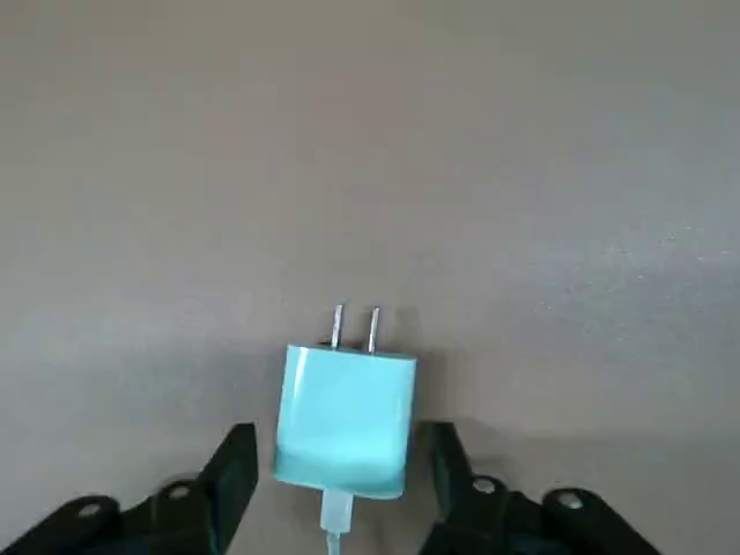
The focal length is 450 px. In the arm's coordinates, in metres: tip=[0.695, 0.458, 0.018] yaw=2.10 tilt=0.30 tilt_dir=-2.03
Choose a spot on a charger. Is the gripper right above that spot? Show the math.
Charger: pixel (345, 423)
Going straight down, the gripper lands at: (347, 436)
Offset right in the image ≈ 0.004 m
Offset up in the image ≈ 0.008 m
Image right, in the arm's axes = (cos(yaw), sin(yaw)) = (cos(2.10), sin(2.10)) = (-0.505, 0.863)
Image up, in the arm's axes = (-sin(yaw), cos(yaw)) = (-0.863, -0.505)
Move = offset right × image right + offset up × image up = 0.004 × (-0.505, 0.863) + 0.008 × (-0.863, -0.505) = (-0.009, -0.001) m
New position = tip + move = (0.695, 0.458) + (-0.009, -0.001) = (0.686, 0.457) m
Distance to move = √((-0.009)² + (-0.001)²) = 0.009 m
Lined up (within 0.02 m)? 0.009 < 0.02, so yes
